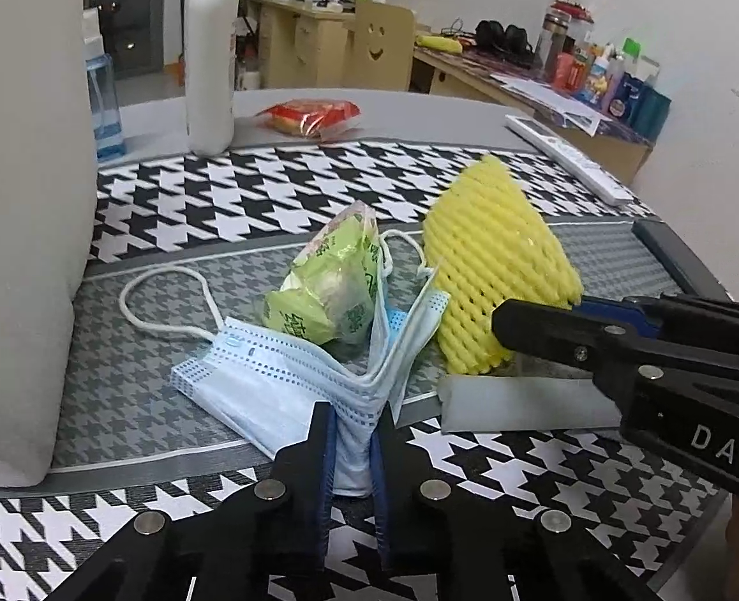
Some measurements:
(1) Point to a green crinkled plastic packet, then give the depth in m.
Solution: x=331, y=286, 0.14 m
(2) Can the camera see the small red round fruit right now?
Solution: no
